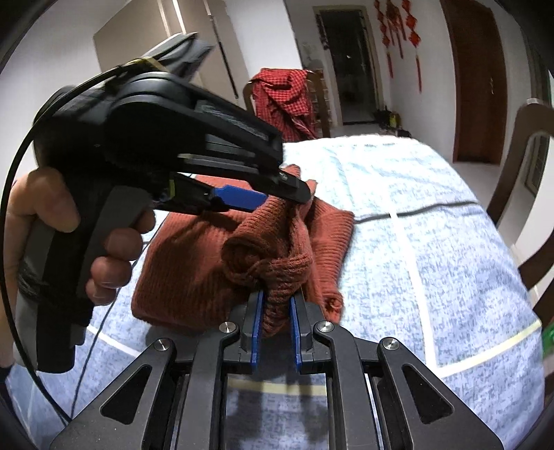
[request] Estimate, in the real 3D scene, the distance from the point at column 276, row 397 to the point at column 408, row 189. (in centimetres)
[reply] about 24.3cm
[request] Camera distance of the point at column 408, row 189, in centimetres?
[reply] about 21.1cm
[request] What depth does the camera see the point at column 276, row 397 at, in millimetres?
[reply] about 106mm
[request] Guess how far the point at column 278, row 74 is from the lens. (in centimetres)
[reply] about 81.9cm
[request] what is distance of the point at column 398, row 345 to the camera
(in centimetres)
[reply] about 6.1cm
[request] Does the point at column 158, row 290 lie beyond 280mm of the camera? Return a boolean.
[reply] false
